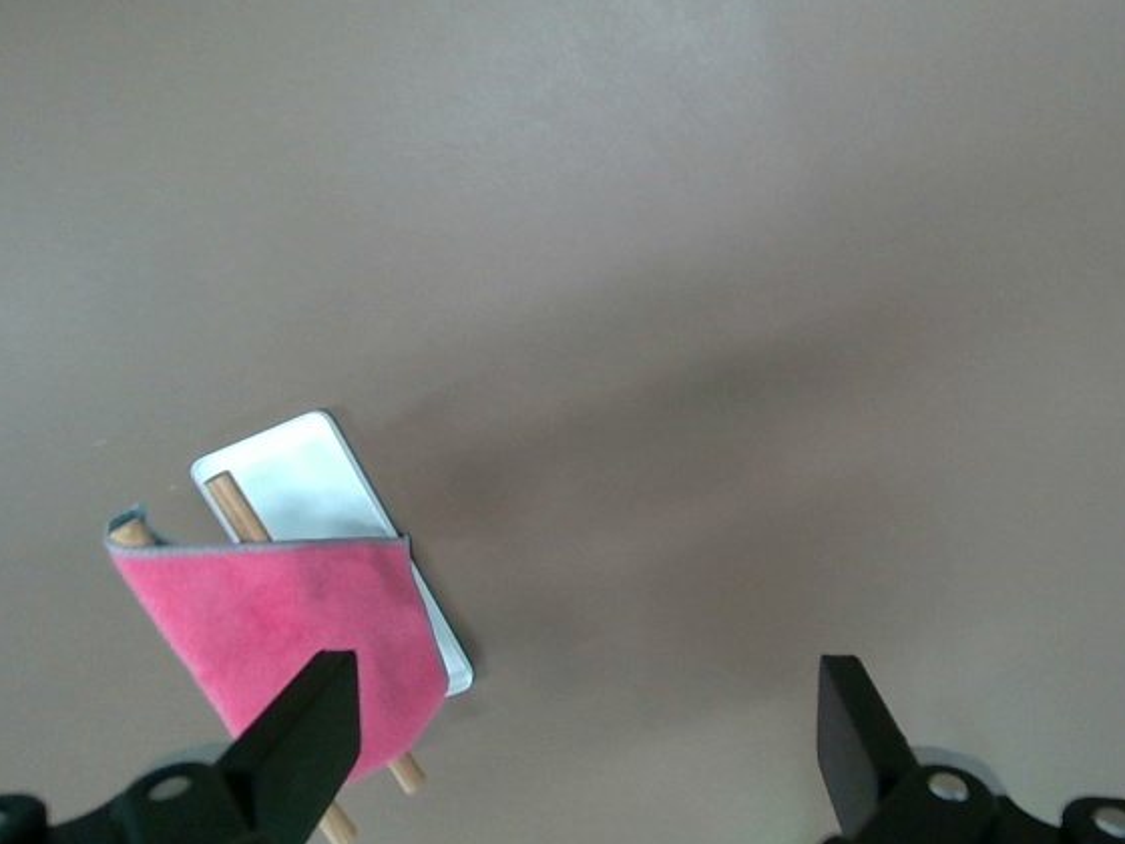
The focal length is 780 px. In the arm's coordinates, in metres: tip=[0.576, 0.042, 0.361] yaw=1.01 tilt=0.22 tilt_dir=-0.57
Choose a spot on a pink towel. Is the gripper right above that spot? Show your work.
Pink towel: at (246, 611)
Spot straight below the gripper: (627, 302)
Error right in the picture: about -0.216 m
Error up in the picture: about -0.144 m
Picture right, in the arm's axes = (cos(yaw), sin(yaw)) = (cos(1.01), sin(1.01)) = (0.532, 0.847)
Picture up, in the arm's axes = (-sin(yaw), cos(yaw)) = (-0.847, 0.532)
Move = error right * picture right + error up * picture up = -0.216 * (0.532, 0.847) + (-0.144) * (-0.847, 0.532) = (0.007, -0.260) m
New position = tip + move = (0.576, 0.042) + (0.007, -0.260) = (0.583, -0.218) m
Distance to move = sqrt(0.007^2 + (-0.260)^2) = 0.260 m
Lined up (within 0.02 m)? 0.260 >= 0.02, so no
